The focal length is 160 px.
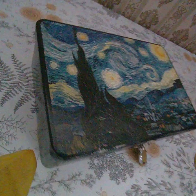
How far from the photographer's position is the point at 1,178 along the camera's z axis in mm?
72

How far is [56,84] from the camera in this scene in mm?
175

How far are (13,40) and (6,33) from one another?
16mm

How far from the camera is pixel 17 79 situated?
0.25 metres

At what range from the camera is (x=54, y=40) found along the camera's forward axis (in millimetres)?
202

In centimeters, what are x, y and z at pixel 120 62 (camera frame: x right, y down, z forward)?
(3.4, -5.2, 23.6)

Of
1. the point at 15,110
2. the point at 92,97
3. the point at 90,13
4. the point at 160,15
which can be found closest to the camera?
the point at 92,97

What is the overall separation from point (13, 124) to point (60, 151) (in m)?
0.11

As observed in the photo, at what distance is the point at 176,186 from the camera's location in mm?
278

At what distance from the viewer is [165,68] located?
28.3cm

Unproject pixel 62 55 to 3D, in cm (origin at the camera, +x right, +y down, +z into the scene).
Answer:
(-4.2, -5.2, 19.7)

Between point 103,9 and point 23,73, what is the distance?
1.017 ft

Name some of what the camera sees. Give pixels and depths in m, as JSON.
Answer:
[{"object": "dark blue swirly-sky box", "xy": [114, 85], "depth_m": 0.210}, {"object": "tiny brass padlock", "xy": [140, 153], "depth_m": 0.257}]

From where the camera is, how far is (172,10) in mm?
466

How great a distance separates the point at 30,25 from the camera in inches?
12.16

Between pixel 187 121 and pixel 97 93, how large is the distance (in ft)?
0.51

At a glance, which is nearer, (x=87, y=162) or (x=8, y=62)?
(x=87, y=162)

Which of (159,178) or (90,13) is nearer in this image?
(159,178)
